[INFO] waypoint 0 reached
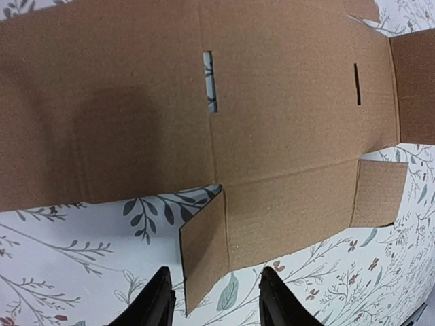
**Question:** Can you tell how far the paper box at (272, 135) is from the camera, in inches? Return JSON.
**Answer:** {"estimate_in": 4.8}

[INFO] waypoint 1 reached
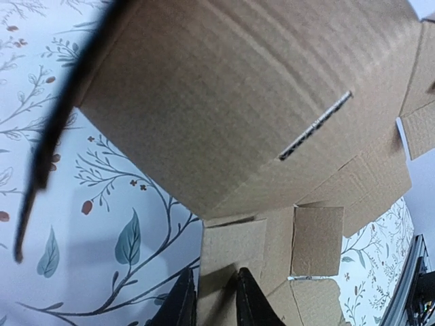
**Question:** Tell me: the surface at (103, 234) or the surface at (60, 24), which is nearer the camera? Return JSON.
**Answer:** {"estimate": "surface at (103, 234)"}

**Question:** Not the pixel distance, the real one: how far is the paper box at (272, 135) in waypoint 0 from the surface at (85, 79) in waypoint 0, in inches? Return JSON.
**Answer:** {"estimate_in": 3.9}

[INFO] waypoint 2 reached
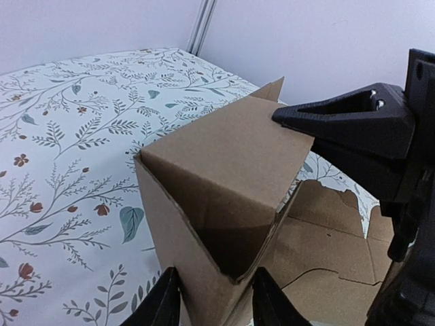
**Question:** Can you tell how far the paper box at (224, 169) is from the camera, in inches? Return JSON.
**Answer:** {"estimate_in": 3.2}

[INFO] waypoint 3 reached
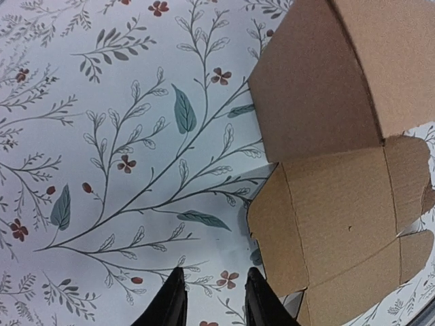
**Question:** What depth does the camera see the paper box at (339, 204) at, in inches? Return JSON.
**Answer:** {"estimate_in": 5.9}

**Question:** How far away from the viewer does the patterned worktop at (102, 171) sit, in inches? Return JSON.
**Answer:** {"estimate_in": 5.6}

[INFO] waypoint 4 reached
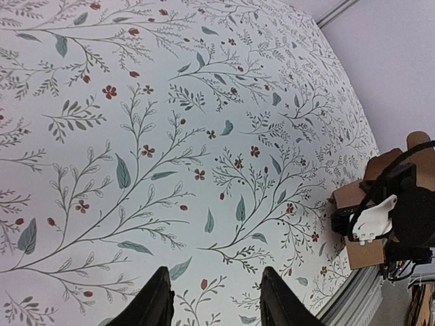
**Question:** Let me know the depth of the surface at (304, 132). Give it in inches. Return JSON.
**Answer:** {"estimate_in": 15.4}

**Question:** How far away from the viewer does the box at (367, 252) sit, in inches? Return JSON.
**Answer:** {"estimate_in": 11.1}

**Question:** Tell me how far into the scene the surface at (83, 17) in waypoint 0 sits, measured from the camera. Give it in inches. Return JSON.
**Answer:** {"estimate_in": 3.2}

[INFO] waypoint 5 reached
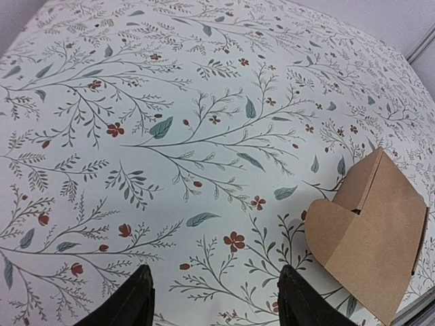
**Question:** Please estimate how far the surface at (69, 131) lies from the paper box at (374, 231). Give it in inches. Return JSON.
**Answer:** {"estimate_in": 12.5}

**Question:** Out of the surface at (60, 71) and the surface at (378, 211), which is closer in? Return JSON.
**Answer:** {"estimate": "surface at (378, 211)"}

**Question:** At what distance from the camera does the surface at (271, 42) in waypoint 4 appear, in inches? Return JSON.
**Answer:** {"estimate_in": 17.2}

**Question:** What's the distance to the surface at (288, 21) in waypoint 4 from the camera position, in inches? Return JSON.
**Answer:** {"estimate_in": 20.9}

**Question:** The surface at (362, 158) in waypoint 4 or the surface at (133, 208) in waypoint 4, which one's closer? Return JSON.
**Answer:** {"estimate": "surface at (133, 208) in waypoint 4"}

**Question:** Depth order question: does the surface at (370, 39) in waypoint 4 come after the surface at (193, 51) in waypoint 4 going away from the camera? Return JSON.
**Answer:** {"estimate": true}

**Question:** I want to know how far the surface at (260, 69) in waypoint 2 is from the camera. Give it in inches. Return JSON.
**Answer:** {"estimate_in": 22.5}

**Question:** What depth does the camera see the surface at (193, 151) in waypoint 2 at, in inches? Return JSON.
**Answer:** {"estimate_in": 3.5}

